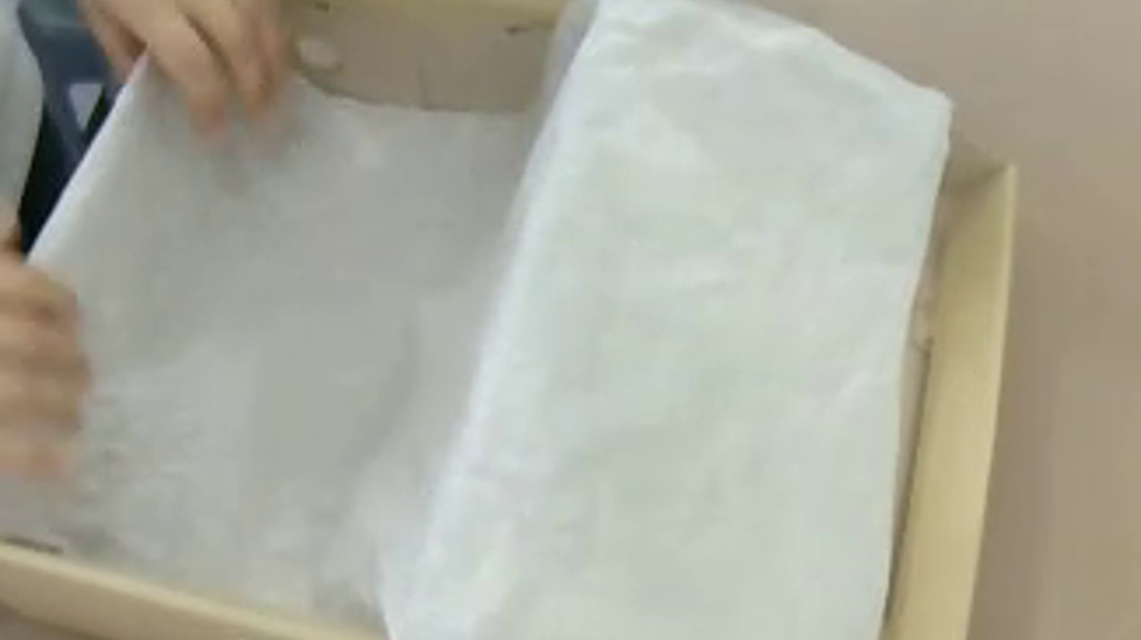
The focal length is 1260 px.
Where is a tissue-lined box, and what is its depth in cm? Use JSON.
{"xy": [551, 368], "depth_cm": 49.5}
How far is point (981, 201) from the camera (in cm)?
60.2
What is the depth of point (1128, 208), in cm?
61.7
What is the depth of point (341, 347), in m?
0.62
